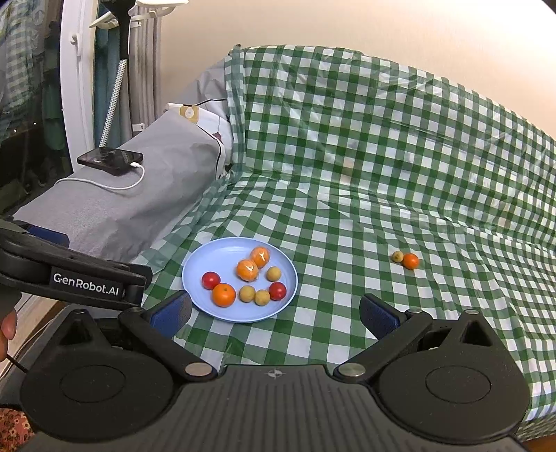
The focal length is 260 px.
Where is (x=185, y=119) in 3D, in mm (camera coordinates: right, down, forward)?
(-247, -304, 625)

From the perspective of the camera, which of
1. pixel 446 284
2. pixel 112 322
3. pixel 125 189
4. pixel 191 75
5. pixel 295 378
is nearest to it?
pixel 295 378

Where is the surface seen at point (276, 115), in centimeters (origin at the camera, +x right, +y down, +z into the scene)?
(-0.1, -35.1, 73.1)

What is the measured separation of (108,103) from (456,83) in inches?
47.34

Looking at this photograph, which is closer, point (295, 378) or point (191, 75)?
point (295, 378)

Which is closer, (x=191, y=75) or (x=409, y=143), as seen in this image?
(x=409, y=143)

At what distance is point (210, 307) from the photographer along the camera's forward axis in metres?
0.39

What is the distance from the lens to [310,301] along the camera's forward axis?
1.423ft

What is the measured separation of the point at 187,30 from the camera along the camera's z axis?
793mm

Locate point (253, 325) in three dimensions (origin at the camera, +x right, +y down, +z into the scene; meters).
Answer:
(-0.035, 0.144, 0.384)

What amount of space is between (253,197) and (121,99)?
680mm

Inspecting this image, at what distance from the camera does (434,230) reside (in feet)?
2.13

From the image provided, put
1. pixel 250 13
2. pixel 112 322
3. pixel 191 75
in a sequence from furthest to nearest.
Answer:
pixel 191 75 → pixel 250 13 → pixel 112 322

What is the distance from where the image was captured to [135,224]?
0.42 metres

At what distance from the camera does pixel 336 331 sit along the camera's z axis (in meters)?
0.39

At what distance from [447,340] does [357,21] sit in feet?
3.18

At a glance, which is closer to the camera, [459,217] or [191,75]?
[459,217]

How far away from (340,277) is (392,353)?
0.44 meters

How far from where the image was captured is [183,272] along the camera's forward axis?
0.42m

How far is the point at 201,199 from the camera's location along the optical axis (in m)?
0.65

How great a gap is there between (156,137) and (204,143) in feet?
0.42

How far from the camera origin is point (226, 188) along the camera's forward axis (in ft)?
2.27

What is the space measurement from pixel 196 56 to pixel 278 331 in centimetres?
105.1
